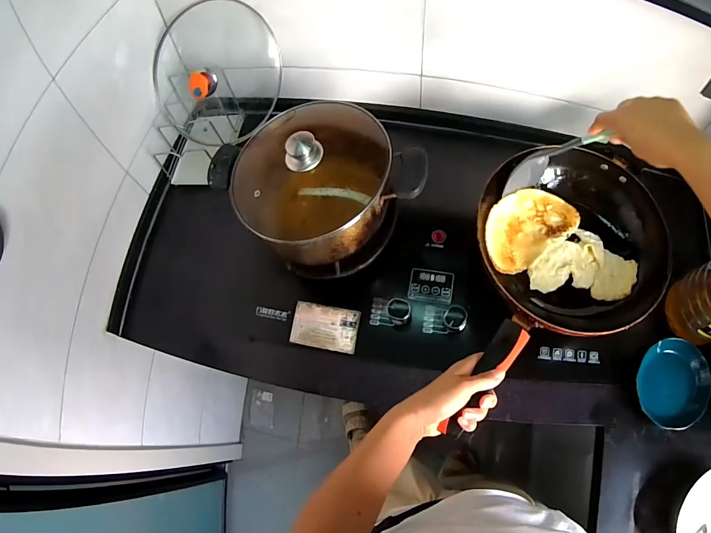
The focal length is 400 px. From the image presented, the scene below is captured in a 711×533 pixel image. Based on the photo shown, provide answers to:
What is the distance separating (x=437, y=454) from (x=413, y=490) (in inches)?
41.56

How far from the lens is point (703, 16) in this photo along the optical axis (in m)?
0.32

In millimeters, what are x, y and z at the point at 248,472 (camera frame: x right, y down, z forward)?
(-505, 800, 1466)

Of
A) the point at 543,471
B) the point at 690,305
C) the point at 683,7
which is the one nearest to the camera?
the point at 683,7

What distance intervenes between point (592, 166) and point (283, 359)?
0.65 meters

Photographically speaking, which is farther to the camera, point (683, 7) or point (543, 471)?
point (543, 471)

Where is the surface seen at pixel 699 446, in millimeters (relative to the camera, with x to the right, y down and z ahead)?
(614, 361, 496)

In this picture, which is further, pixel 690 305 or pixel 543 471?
pixel 543 471

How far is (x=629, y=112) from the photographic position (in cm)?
32.1

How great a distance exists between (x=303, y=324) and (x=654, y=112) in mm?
622

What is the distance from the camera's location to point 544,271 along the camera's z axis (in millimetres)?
578

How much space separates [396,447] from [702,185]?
0.40 m

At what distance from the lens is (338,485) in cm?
37.4

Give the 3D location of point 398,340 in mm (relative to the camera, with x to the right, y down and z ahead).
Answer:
(71, 126, 690)

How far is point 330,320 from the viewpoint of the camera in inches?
28.10

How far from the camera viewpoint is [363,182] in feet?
2.21

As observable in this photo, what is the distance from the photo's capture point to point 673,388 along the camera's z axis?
20.48 inches

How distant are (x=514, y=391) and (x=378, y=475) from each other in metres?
0.33

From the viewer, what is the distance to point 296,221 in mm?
660

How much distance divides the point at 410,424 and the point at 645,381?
45.6 centimetres

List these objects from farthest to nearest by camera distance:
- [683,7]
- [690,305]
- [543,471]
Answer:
[543,471], [690,305], [683,7]

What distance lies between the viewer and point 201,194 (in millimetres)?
928
